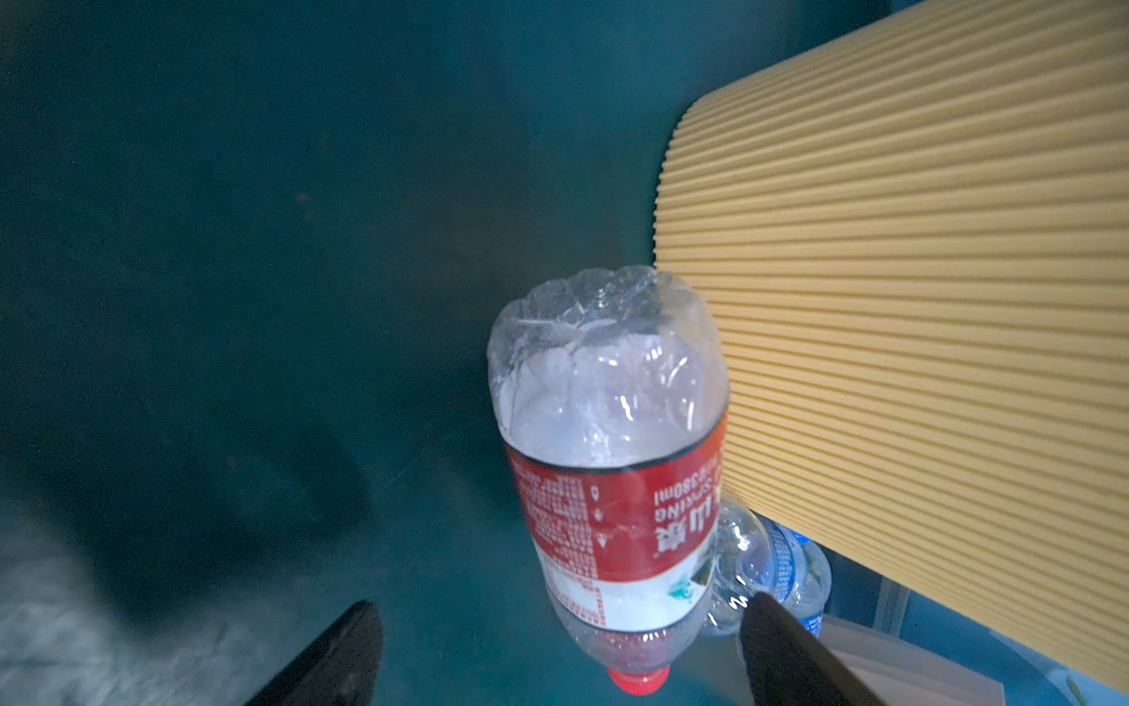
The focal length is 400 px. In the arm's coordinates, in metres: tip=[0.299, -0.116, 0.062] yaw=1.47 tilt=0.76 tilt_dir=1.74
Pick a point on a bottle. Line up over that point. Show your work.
Bottle: pixel (637, 584)
Where the gripper would land: (443, 520)
Gap right in the picture: about 0.024 m
Gap up in the picture: about -0.001 m
Picture right, in the arm's axes = (cos(yaw), sin(yaw)) = (cos(1.47), sin(1.47)) = (0.101, 0.995)
Picture up, in the arm's axes = (-sin(yaw), cos(yaw)) = (-0.995, 0.101)
Move = gap right * picture right + gap up * picture up = 0.024 * (0.101, 0.995) + (-0.001) * (-0.995, 0.101) = (0.003, 0.024) m
New position = tip + move = (0.299, -0.116) + (0.003, 0.024) = (0.302, -0.092) m
Length of the move = sqrt(0.003^2 + 0.024^2) = 0.024 m
Lined up to begin with (within 0.02 m)? 0.024 >= 0.02, so no
